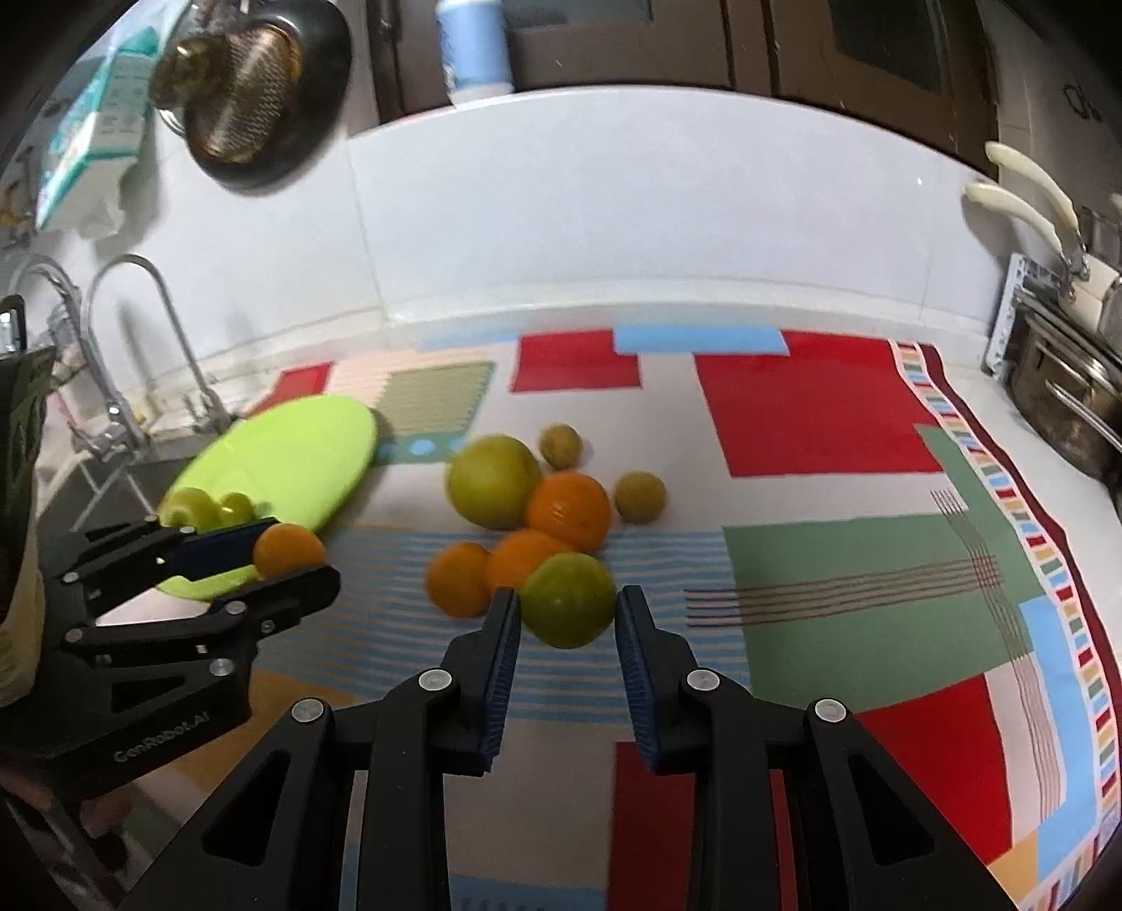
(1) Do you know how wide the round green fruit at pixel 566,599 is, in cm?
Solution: 2.9 cm
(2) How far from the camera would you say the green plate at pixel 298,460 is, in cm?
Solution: 29.4 cm
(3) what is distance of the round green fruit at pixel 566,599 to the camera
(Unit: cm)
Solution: 11.7 cm
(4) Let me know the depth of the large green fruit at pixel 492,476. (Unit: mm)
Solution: 206 mm
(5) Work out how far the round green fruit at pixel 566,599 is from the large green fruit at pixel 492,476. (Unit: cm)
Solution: 10.2 cm
